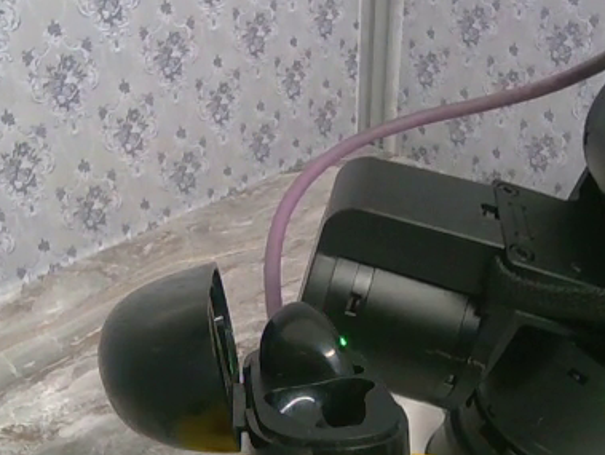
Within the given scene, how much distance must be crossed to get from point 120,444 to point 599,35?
62.5cm

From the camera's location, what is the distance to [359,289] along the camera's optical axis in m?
0.179

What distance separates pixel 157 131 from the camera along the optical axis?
0.669 metres

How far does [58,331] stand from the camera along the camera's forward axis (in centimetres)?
52.3

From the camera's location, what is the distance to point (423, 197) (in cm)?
18.3

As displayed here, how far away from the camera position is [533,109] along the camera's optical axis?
0.761 metres

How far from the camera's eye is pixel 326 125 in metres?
0.869

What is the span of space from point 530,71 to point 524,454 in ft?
2.095

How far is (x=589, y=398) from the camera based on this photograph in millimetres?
176

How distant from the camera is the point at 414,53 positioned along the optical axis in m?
0.853

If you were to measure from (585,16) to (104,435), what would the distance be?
0.633 m

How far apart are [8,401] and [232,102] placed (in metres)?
0.412

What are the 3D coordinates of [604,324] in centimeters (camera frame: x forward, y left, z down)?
(16.2, -7.9, 2.6)

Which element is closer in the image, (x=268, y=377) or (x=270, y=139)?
(x=268, y=377)

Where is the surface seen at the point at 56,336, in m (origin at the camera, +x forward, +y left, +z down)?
(0.517, 0.205, 0.091)

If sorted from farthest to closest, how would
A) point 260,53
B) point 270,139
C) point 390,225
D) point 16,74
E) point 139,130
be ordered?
point 270,139 > point 260,53 > point 139,130 > point 16,74 > point 390,225

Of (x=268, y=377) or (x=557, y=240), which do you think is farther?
(x=557, y=240)
